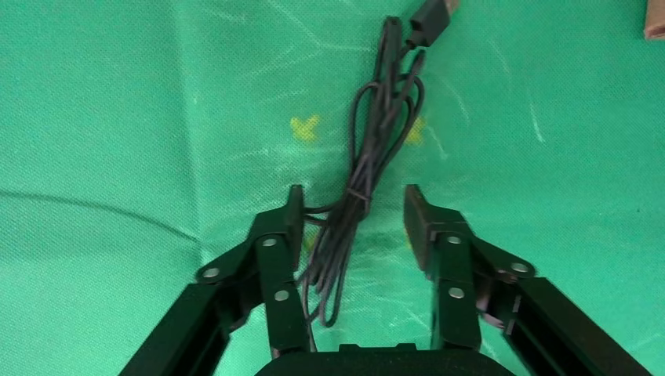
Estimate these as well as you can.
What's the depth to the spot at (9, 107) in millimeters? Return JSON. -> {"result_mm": 150}
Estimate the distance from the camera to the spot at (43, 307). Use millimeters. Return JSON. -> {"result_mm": 169}
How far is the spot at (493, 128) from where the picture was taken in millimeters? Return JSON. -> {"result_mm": 185}
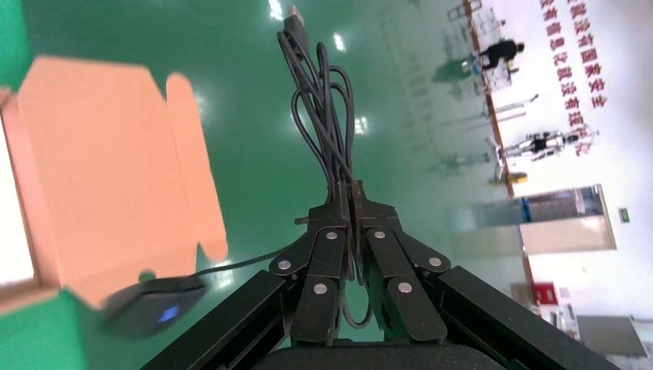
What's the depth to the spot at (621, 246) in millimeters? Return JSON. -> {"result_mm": 4496}
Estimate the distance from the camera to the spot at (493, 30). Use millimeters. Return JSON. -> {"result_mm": 5355}
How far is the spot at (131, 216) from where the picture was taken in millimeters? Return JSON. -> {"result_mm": 447}
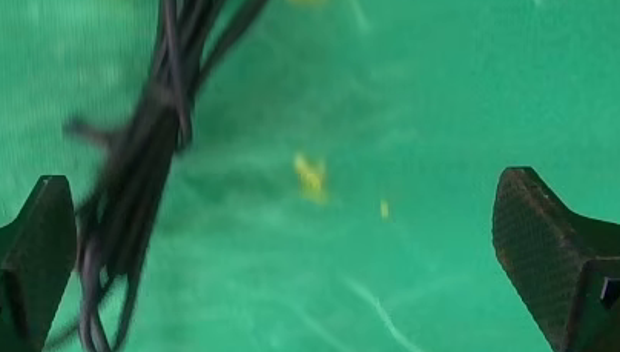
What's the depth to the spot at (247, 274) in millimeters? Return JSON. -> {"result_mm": 209}
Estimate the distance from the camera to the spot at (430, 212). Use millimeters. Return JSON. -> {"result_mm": 224}
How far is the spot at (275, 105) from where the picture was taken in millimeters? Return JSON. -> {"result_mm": 199}
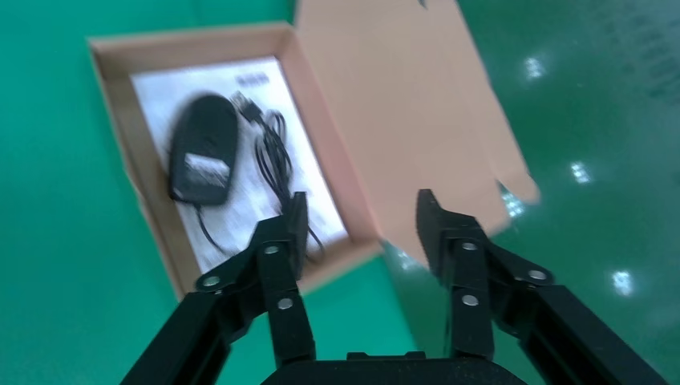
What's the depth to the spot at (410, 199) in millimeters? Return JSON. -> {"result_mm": 352}
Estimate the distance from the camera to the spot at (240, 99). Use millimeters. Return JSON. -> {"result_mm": 354}
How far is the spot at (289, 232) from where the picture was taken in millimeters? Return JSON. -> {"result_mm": 126}
